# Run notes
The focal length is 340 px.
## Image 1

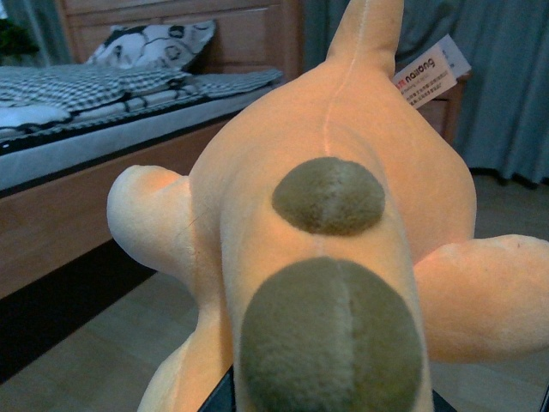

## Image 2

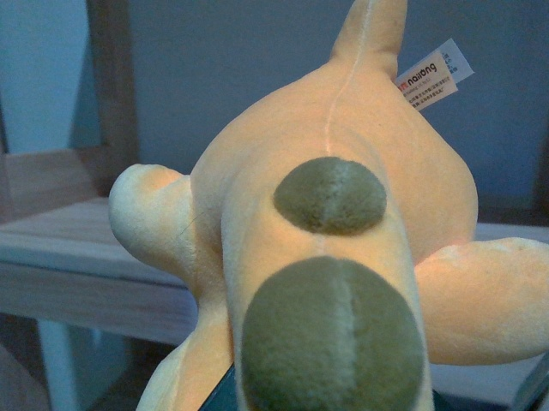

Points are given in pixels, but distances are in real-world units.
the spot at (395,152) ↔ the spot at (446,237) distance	3.5 cm.
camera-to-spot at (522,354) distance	10.5 cm.
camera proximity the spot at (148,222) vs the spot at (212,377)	The spot at (212,377).
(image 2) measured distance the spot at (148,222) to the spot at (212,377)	6.5 cm.
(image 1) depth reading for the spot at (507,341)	9.9 cm.
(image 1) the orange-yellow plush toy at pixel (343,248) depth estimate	6.4 cm.
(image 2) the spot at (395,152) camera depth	11.2 cm.
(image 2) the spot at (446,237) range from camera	11.9 cm.
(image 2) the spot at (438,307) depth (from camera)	10.5 cm.
